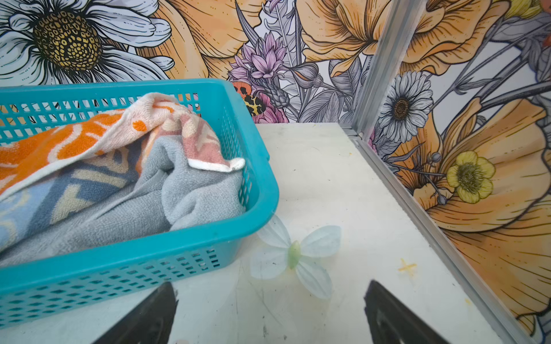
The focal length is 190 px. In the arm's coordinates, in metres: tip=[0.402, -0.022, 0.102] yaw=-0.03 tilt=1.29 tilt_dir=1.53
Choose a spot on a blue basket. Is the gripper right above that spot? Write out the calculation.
Blue basket: pixel (48, 105)
Going straight down, the gripper lands at: (264, 339)
Gap right in the picture ≈ -0.275 m
Gap up in the picture ≈ 0.209 m
Picture right, in the arm's axes = (cos(yaw), sin(yaw)) = (cos(-0.03), sin(-0.03)) = (1.000, -0.030)
Picture up, in the arm's axes = (-sin(yaw), cos(yaw)) = (0.030, 1.000)
Move = gap right × picture right + gap up × picture up = -0.275 × (1.000, -0.030) + 0.209 × (0.030, 1.000) = (-0.269, 0.217) m
New position = tip + move = (0.402, -0.022) + (-0.269, 0.217) = (0.133, 0.195) m
Distance to move = √((-0.269)² + 0.217²) = 0.346 m
Lined up (within 0.02 m)? 0.346 ≥ 0.02, so no
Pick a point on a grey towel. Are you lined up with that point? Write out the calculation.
Grey towel: pixel (178, 196)
Going straight down, the gripper lands at: (264, 339)
Gap right in the picture ≈ -0.075 m
Gap up in the picture ≈ 0.079 m
Picture right, in the arm's axes = (cos(yaw), sin(yaw)) = (cos(-0.03), sin(-0.03)) = (1.000, -0.030)
Picture up, in the arm's axes = (-sin(yaw), cos(yaw)) = (0.030, 1.000)
Move = gap right × picture right + gap up × picture up = -0.075 × (1.000, -0.030) + 0.079 × (0.030, 1.000) = (-0.073, 0.081) m
New position = tip + move = (0.402, -0.022) + (-0.073, 0.081) = (0.329, 0.059) m
Distance to move = √((-0.073)² + 0.081²) = 0.109 m
Lined up (within 0.02 m)? 0.109 ≥ 0.02, so no
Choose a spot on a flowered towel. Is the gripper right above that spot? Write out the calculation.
Flowered towel: pixel (67, 167)
Going straight down, the gripper lands at: (264, 339)
Gap right in the picture ≈ -0.181 m
Gap up in the picture ≈ 0.104 m
Picture right, in the arm's axes = (cos(yaw), sin(yaw)) = (cos(-0.03), sin(-0.03)) = (1.000, -0.030)
Picture up, in the arm's axes = (-sin(yaw), cos(yaw)) = (0.030, 1.000)
Move = gap right × picture right + gap up × picture up = -0.181 × (1.000, -0.030) + 0.104 × (0.030, 1.000) = (-0.178, 0.109) m
New position = tip + move = (0.402, -0.022) + (-0.178, 0.109) = (0.224, 0.087) m
Distance to move = √((-0.178)² + 0.109²) = 0.209 m
Lined up (within 0.02 m)? 0.209 ≥ 0.02, so no
